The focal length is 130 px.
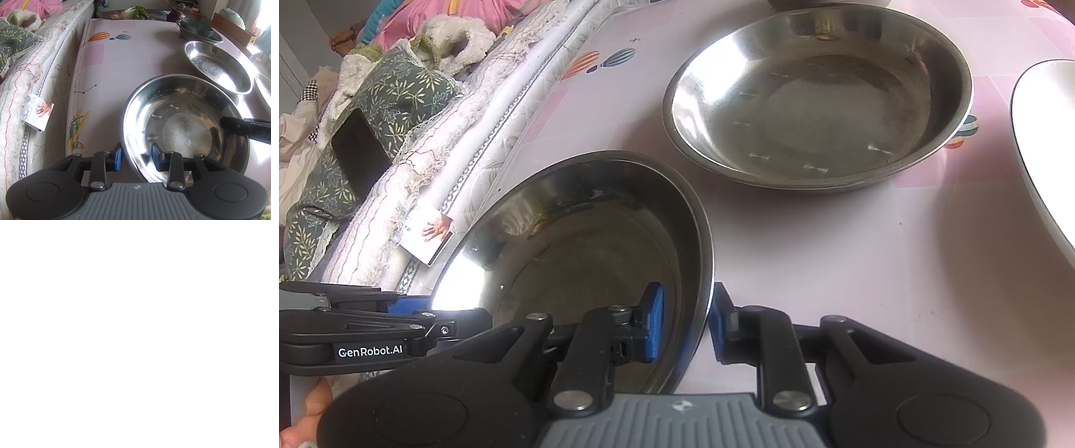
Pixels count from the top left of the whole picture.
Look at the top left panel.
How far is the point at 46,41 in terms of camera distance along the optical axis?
0.813 feet

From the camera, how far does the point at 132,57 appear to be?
0.941ft

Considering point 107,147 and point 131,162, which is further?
point 107,147

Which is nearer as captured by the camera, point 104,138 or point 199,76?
point 104,138

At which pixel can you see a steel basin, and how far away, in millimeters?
[182,121], 185 millimeters

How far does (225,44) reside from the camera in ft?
1.350

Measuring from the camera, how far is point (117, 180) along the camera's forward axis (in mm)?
146

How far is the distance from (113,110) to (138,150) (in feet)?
0.268

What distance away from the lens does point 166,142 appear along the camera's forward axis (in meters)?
0.166

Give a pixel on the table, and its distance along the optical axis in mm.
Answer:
(118, 64), 270 mm

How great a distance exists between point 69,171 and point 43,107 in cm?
19.3

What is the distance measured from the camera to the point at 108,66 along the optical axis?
26.5 centimetres

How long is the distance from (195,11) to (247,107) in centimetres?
162.7

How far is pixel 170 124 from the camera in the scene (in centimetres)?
18.1

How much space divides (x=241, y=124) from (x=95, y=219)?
0.629 feet

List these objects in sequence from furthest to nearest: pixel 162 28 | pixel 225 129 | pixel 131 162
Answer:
pixel 162 28, pixel 225 129, pixel 131 162

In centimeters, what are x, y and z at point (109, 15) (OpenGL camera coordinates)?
(-15.0, 54.8, -61.9)

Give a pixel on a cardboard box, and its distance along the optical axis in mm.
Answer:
(234,28), 685 mm

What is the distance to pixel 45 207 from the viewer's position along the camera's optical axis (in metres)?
0.036

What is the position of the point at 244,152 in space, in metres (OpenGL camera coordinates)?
(0.150, -0.057, -0.131)
